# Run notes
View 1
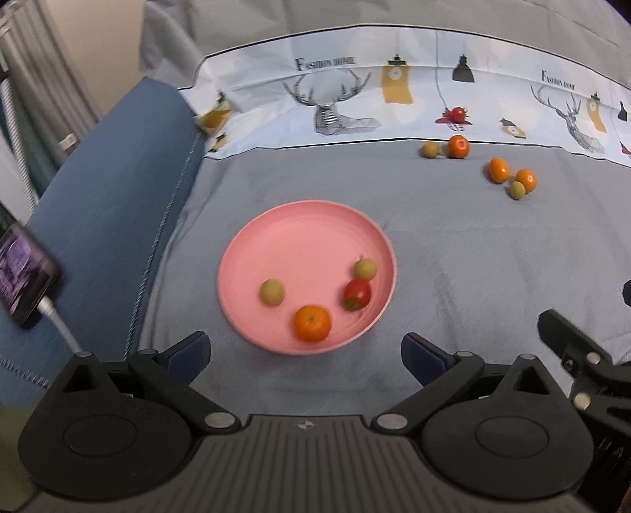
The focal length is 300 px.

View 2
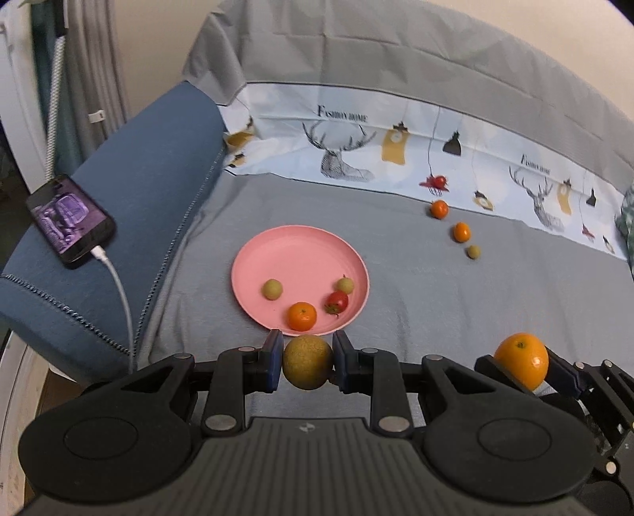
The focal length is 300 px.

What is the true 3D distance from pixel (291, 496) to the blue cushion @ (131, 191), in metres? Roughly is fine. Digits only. 0.40
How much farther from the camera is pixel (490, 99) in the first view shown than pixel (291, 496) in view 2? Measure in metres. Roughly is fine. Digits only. 0.46
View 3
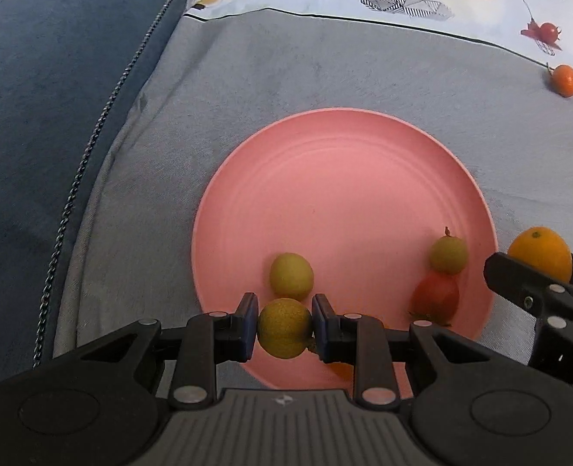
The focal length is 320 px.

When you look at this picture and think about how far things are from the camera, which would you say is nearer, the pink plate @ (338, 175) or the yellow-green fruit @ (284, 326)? yellow-green fruit
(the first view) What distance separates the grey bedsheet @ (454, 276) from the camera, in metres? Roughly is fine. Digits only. 0.32
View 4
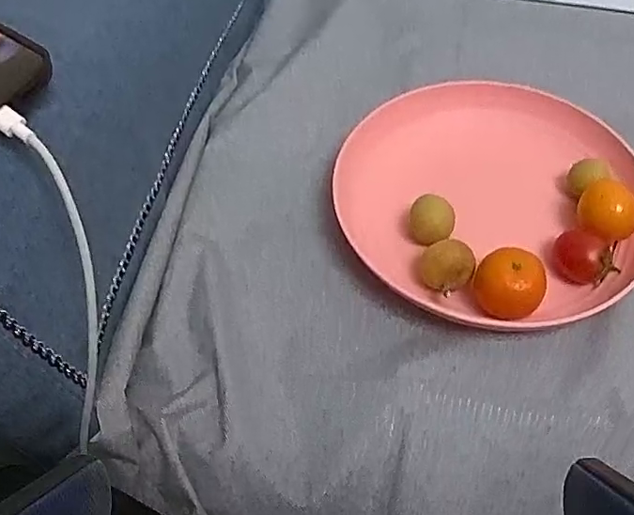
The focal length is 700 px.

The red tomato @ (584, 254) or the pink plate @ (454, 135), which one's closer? red tomato
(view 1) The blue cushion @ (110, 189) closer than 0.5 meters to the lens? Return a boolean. true
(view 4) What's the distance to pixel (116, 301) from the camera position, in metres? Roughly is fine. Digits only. 0.36
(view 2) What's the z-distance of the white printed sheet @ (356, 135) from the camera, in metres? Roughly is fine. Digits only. 0.67
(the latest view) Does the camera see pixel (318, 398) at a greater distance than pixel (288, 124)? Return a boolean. false
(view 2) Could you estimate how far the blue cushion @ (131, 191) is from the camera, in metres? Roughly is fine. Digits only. 0.33
